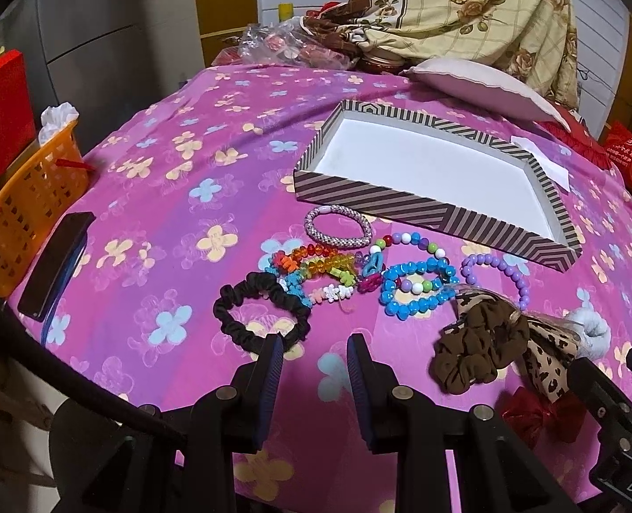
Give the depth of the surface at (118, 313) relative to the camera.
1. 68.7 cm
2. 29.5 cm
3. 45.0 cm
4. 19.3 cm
4.
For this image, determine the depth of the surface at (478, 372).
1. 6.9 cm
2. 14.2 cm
2.
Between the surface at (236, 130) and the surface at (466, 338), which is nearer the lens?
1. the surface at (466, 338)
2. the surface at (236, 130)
1.
